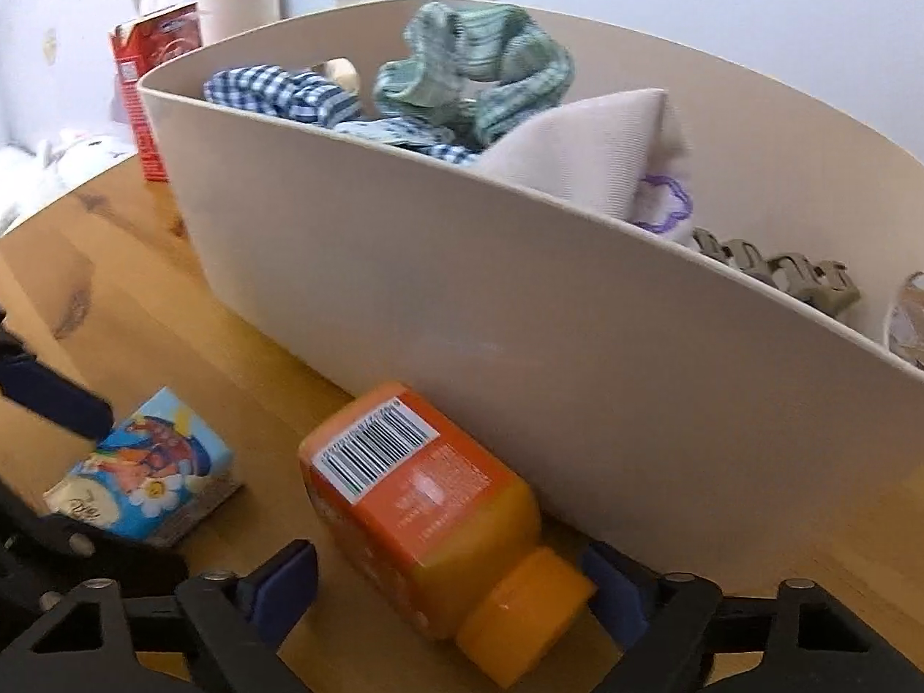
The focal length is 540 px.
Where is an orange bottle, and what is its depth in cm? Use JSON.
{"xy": [420, 506], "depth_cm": 11.9}
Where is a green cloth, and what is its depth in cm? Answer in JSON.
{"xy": [497, 43], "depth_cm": 15.5}
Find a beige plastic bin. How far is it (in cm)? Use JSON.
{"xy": [680, 410], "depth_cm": 9.9}
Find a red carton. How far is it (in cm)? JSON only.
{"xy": [151, 40], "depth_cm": 24.7}
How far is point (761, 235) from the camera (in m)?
0.227
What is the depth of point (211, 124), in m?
0.121
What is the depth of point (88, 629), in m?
0.072
